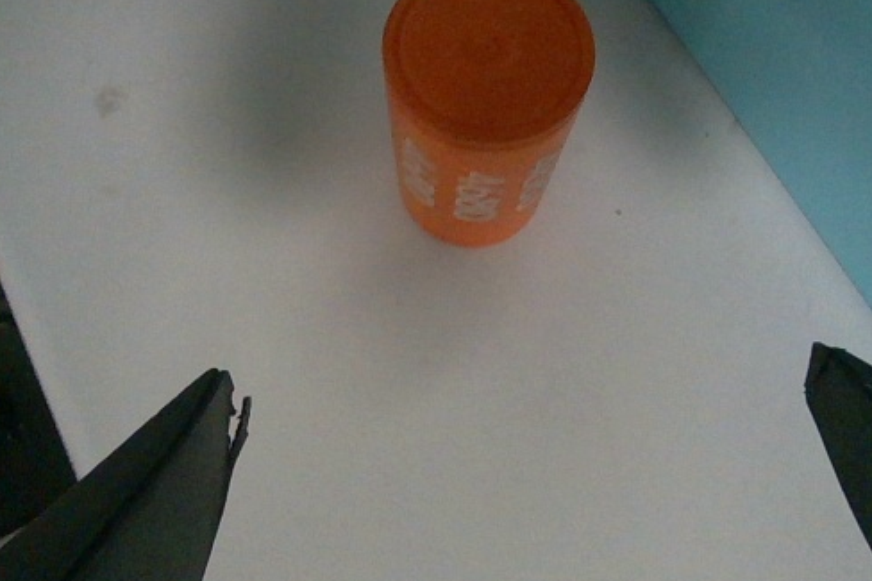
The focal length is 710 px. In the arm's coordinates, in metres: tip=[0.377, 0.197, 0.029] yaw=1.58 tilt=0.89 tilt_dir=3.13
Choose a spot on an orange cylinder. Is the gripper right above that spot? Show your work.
Orange cylinder: at (488, 42)
Spot straight below the gripper: (448, 432)
Gap right in the image ~ 0.004 m
Gap up in the image ~ 0.072 m
Image right, in the arm's axes = (cos(yaw), sin(yaw)) = (cos(1.58), sin(1.58)) = (-0.009, 1.000)
Image up, in the arm's axes = (-sin(yaw), cos(yaw)) = (-1.000, -0.009)
Move = gap right * image right + gap up * image up = 0.004 * (-0.009, 1.000) + 0.072 * (-1.000, -0.009) = (-0.072, 0.003) m
Target = tip + move = (0.377, 0.197) + (-0.072, 0.003) = (0.305, 0.200) m
Distance to move = sqrt((-0.072)**2 + 0.003**2) = 0.072 m
Lined up (within 0.02 m)? 0.072 >= 0.02, so no
